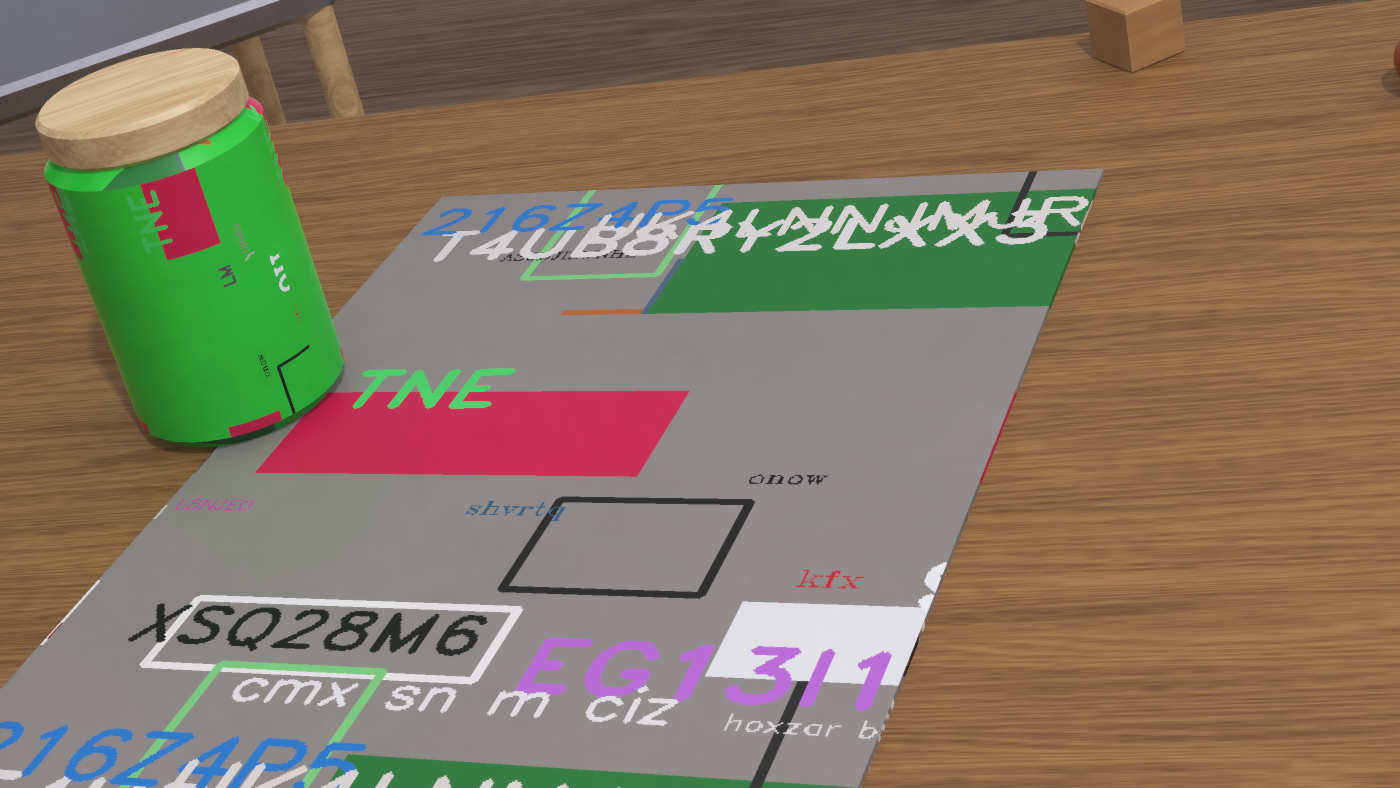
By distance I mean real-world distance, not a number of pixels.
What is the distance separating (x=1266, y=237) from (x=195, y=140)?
14.81 inches

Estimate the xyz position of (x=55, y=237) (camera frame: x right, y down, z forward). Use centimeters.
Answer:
(-29.7, -7.2, 103.2)

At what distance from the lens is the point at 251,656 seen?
69.4cm

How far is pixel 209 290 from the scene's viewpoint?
78.2 centimetres

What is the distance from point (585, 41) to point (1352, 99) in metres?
2.111

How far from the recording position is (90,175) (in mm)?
765

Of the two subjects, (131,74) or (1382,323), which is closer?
(1382,323)

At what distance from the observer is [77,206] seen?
77.1 centimetres

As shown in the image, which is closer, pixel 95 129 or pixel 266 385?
pixel 95 129

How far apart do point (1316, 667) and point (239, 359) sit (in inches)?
15.58

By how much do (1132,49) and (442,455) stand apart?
1.160ft

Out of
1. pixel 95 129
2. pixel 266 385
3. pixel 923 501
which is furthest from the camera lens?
pixel 266 385

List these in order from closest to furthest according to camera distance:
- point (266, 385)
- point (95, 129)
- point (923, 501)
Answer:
point (923, 501)
point (95, 129)
point (266, 385)

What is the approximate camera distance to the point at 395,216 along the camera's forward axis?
0.972 meters

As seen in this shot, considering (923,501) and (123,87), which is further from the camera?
(123,87)

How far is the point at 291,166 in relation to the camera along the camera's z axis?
3.437 feet

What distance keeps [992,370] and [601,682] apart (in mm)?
189

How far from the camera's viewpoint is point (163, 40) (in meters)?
1.797

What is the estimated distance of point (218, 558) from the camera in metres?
0.749

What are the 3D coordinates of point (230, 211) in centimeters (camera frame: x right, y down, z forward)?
(-16.3, -6.3, 77.6)

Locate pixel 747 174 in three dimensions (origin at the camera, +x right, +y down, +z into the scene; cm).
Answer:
(2.0, -9.2, 93.3)

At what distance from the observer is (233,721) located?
66.6cm

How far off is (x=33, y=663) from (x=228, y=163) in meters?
0.182
